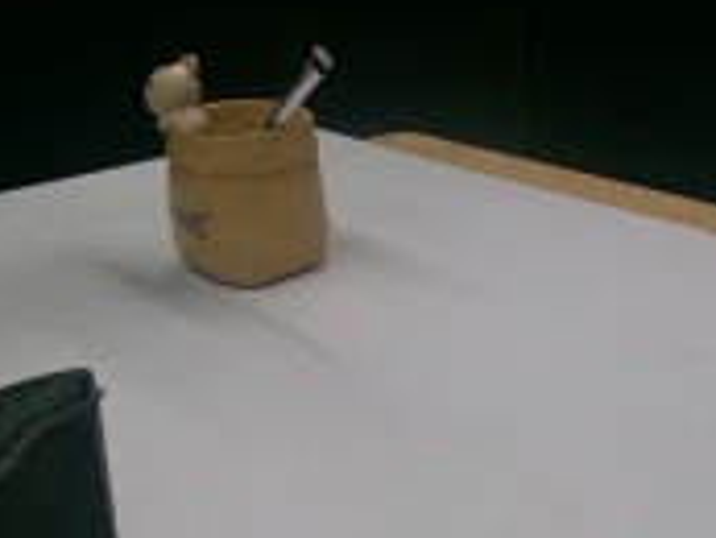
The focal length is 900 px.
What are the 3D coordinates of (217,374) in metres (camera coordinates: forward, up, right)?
(0.372, -0.043, -0.056)

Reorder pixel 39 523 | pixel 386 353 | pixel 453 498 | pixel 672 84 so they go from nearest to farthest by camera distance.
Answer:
pixel 39 523, pixel 453 498, pixel 386 353, pixel 672 84

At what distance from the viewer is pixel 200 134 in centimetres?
43.6

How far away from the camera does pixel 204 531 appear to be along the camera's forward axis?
0.905ft

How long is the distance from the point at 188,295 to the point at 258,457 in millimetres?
155

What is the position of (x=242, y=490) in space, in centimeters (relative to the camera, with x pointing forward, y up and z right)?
(29.6, -7.3, -3.7)

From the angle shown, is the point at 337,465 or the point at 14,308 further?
the point at 14,308

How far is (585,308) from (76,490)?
1.135 feet

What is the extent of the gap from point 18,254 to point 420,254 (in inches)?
8.68

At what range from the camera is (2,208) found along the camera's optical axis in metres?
0.597

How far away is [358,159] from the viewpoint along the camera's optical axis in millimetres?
654

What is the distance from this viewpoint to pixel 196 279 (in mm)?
469

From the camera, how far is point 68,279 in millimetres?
479

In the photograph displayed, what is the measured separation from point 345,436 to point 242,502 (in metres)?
0.048

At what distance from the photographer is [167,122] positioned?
0.454 metres

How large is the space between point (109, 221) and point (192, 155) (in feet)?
0.479

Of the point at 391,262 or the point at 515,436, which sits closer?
the point at 515,436

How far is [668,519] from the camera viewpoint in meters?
0.260

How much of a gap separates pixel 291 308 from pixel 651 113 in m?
1.288

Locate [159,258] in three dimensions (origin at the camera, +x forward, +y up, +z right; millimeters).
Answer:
(501, 5, -105)

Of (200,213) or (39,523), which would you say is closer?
(39,523)

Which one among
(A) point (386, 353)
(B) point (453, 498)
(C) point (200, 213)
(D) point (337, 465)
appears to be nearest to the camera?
(B) point (453, 498)

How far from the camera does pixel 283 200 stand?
0.444m
